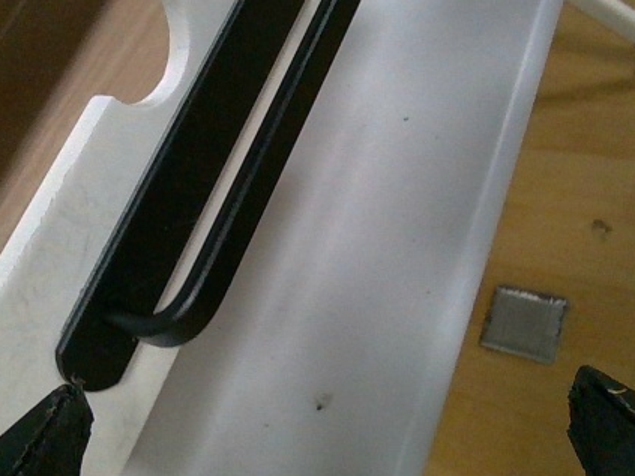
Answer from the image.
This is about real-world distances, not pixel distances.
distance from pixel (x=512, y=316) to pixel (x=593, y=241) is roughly 19.8 centimetres
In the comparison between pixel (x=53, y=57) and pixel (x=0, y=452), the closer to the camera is pixel (x=0, y=452).
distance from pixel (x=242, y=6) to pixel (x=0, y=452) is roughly 16.8 centimetres
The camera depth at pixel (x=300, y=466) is 30.4 centimetres.
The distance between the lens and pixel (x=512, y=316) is 111.8 centimetres.
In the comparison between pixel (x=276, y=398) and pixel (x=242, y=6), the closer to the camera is pixel (x=242, y=6).
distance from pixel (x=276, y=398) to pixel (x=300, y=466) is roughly 3.9 centimetres
